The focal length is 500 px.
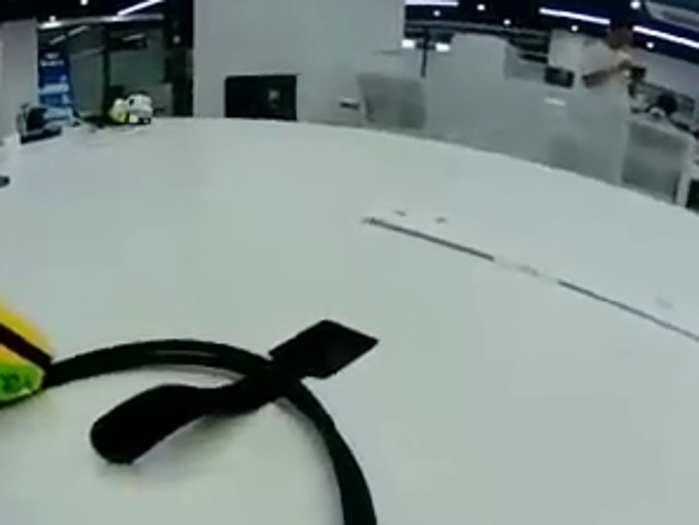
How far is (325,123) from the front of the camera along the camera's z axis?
3.009 metres

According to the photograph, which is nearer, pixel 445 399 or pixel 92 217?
pixel 445 399

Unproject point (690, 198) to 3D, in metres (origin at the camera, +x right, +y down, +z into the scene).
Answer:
(1.488, -0.368, 1.810)

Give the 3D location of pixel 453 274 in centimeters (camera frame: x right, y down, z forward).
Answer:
(7.1, 0.7, 33.7)

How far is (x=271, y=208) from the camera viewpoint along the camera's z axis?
46.7cm

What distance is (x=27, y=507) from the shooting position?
0.131m

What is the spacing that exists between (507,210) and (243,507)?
0.443 metres

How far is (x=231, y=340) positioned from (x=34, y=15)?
7290 mm

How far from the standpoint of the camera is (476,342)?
0.251 m

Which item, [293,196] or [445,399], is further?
[293,196]

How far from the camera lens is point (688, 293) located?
35.5cm

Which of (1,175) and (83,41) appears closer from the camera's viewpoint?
(1,175)

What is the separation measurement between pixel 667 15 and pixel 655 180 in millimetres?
4734

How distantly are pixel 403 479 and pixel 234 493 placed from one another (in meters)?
0.059

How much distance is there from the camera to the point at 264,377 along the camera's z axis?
7.97 inches

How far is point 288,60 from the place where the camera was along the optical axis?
2.847 metres

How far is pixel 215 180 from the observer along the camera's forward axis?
0.595m

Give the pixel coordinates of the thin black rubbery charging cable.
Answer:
(144,356)
